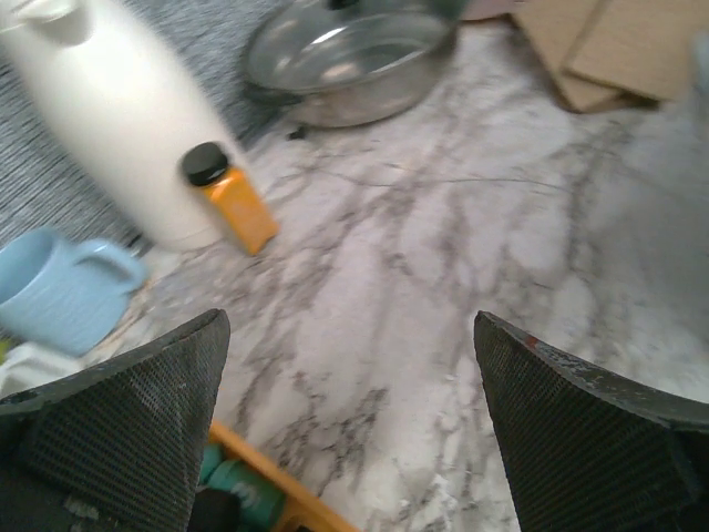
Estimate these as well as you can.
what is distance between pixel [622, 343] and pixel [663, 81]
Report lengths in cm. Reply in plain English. roughly 25.8 cm
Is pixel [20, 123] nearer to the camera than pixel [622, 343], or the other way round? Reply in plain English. Pixel [622, 343] is the nearer one.
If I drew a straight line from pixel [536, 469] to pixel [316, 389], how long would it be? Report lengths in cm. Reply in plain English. That's roughly 23.9 cm.
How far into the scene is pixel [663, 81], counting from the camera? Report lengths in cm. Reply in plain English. It's roughly 38.1 cm from the lens.
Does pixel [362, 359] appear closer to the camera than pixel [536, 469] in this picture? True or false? false
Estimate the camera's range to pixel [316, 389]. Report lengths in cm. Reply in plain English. I'd estimate 32.2 cm.
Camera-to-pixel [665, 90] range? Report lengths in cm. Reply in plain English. About 37.9 cm.
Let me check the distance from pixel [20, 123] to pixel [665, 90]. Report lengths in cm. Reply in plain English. Around 59.9 cm, point to point.
